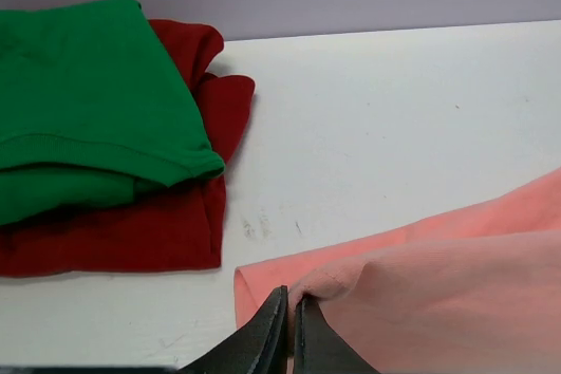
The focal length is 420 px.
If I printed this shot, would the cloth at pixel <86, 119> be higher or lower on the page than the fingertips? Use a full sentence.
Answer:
The cloth at pixel <86, 119> is higher in the shot.
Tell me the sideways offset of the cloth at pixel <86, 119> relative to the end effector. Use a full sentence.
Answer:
With respect to the gripper tips, the lateral displacement of the cloth at pixel <86, 119> is 15.0 cm left.
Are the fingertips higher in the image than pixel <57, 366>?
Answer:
Yes.
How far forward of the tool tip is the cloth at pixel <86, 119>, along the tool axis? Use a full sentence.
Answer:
In the pointing direction, the distance still to close between the jaws and the cloth at pixel <86, 119> is 16.5 cm.
